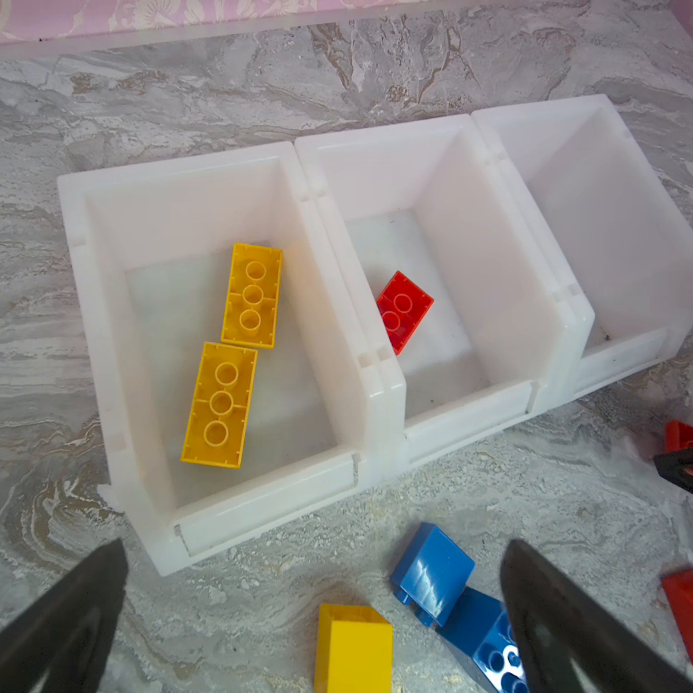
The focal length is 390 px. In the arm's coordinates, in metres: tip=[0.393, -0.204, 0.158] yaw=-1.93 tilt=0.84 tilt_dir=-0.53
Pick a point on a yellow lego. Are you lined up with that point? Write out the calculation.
Yellow lego: pixel (215, 424)
Going straight down, the gripper lands at: (269, 529)
Error right in the image ≈ -0.031 m
Error up in the image ≈ 0.050 m
Image right, in the arm's axes = (cos(yaw), sin(yaw)) = (cos(-1.93), sin(-1.93)) = (-0.352, -0.936)
Image up, in the arm's axes = (-sin(yaw), cos(yaw)) = (0.936, -0.352)
Move = error right × image right + error up × image up = -0.031 × (-0.352, -0.936) + 0.050 × (0.936, -0.352) = (0.058, 0.011) m
Goal = tip + move = (0.393, -0.204) + (0.058, 0.011) = (0.451, -0.193) m
Length of the move = √(0.058² + 0.011²) = 0.059 m
Lined up (within 0.02 m)? 0.059 ≥ 0.02, so no
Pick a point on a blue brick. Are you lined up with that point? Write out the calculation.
Blue brick: pixel (435, 569)
Going straight down, the gripper lands at: (269, 529)
Error right in the image ≈ 0.097 m
Error up in the image ≈ -0.022 m
Image right, in the arm's axes = (cos(yaw), sin(yaw)) = (cos(-1.93), sin(-1.93)) = (-0.352, -0.936)
Image up, in the arm's axes = (-sin(yaw), cos(yaw)) = (0.936, -0.352)
Move = error right × image right + error up × image up = 0.097 × (-0.352, -0.936) + (-0.022) × (0.936, -0.352) = (-0.055, -0.083) m
Goal = tip + move = (0.393, -0.204) + (-0.055, -0.083) = (0.338, -0.287) m
Length of the move = √((-0.055)² + (-0.083)²) = 0.100 m
Lined up (within 0.02 m)? 0.100 ≥ 0.02, so no
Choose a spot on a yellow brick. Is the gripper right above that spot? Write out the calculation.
Yellow brick: pixel (257, 263)
Going straight down, the gripper lands at: (269, 529)
Error right in the image ≈ -0.011 m
Error up in the image ≈ 0.146 m
Image right, in the arm's axes = (cos(yaw), sin(yaw)) = (cos(-1.93), sin(-1.93)) = (-0.352, -0.936)
Image up, in the arm's axes = (-sin(yaw), cos(yaw)) = (0.936, -0.352)
Move = error right × image right + error up × image up = -0.011 × (-0.352, -0.936) + 0.146 × (0.936, -0.352) = (0.141, -0.041) m
Goal = tip + move = (0.393, -0.204) + (0.141, -0.041) = (0.534, -0.245) m
Length of the move = √(0.141² + (-0.041)²) = 0.147 m
Lined up (within 0.02 m)? 0.147 ≥ 0.02, so no
